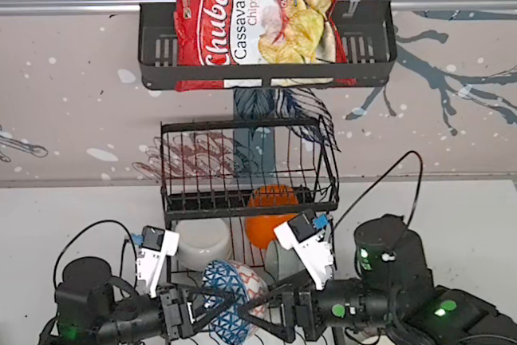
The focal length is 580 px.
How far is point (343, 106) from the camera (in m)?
1.15
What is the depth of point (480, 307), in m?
0.59
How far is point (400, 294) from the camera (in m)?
0.61
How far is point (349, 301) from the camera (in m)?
0.67
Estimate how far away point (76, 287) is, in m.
0.66
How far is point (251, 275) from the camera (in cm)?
73.7
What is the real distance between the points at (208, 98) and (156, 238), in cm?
46.3
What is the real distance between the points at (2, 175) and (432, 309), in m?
0.98
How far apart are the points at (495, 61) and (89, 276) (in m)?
0.84
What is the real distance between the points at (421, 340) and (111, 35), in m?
0.74
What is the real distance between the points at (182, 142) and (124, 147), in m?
0.13
